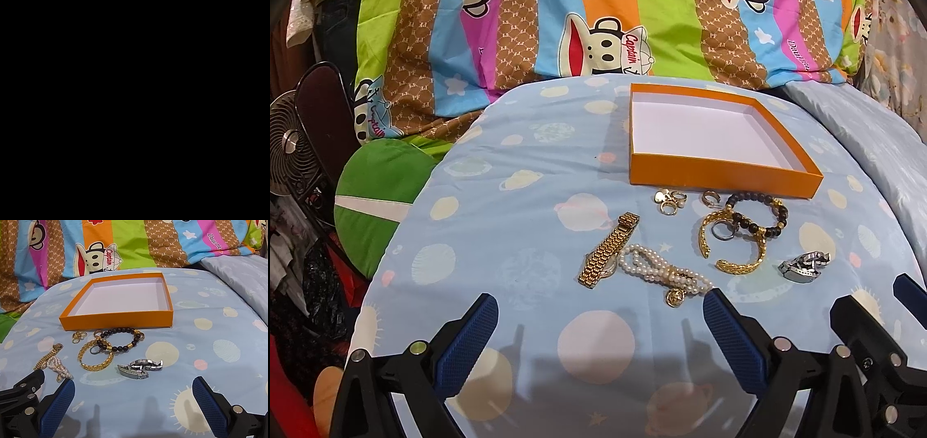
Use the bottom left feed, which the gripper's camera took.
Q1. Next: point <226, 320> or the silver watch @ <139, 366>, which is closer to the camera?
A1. the silver watch @ <139, 366>

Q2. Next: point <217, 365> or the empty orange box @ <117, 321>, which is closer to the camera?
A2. point <217, 365>

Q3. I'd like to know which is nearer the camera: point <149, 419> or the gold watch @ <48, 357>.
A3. point <149, 419>

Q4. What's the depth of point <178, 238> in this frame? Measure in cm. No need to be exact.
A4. 54 centimetres

